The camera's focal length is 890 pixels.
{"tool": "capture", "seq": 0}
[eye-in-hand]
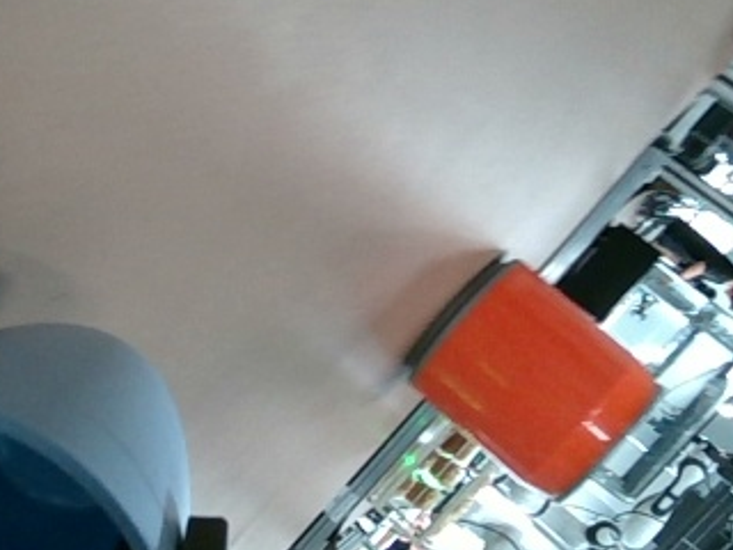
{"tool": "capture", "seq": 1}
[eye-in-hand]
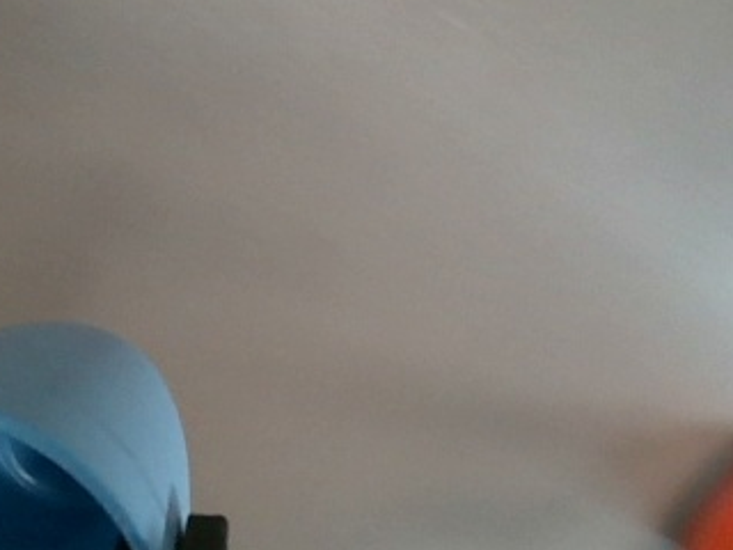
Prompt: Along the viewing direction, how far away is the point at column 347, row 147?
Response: Approximately 39.3 centimetres

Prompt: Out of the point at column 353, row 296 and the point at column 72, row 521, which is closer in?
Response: The point at column 72, row 521

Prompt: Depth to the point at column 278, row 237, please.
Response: Approximately 39.5 centimetres

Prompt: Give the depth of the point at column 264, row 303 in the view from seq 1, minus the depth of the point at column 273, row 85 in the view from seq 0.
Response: 14.5 centimetres

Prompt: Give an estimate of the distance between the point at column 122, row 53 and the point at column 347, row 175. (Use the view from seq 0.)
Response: Approximately 19.8 centimetres

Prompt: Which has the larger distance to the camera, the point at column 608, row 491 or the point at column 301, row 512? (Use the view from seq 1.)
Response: The point at column 608, row 491

